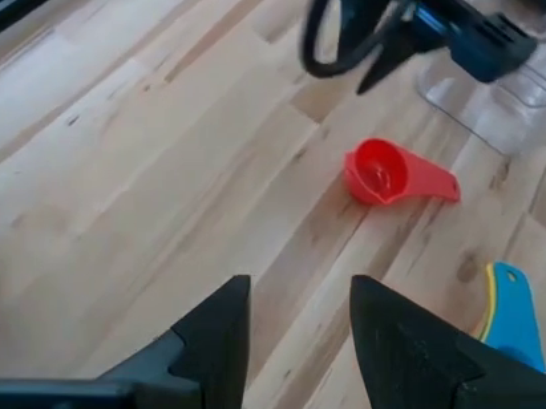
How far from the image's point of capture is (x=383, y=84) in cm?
47.2

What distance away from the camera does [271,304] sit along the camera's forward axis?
1.164 feet

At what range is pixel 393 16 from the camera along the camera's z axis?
0.28m

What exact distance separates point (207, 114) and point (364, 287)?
33.6 centimetres

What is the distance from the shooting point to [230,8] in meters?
0.46

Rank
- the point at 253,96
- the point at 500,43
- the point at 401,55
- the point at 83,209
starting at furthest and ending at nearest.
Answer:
the point at 253,96 → the point at 83,209 → the point at 401,55 → the point at 500,43

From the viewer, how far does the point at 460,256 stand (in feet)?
1.36

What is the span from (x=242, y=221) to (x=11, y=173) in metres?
0.19

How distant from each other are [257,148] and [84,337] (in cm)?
21.8

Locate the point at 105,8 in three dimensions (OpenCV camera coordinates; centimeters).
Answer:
(-16.4, -19.2, 42.4)

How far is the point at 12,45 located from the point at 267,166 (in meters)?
0.25

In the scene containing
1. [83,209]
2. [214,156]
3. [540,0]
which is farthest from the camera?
[540,0]

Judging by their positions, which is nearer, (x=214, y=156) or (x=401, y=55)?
(x=401, y=55)

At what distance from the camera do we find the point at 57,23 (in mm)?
405

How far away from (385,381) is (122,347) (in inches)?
11.06

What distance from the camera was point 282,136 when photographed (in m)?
0.42

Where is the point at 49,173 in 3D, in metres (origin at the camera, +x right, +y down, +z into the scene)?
(-0.184, -0.026, 0.352)

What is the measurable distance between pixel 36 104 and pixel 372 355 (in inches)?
14.99

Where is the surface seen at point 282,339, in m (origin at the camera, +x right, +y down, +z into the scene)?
(0.008, 0.110, 0.346)

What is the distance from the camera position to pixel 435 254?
1.339ft

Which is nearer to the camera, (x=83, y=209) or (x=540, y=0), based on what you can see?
(x=83, y=209)

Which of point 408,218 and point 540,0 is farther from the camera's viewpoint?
point 540,0

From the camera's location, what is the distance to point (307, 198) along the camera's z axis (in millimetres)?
399
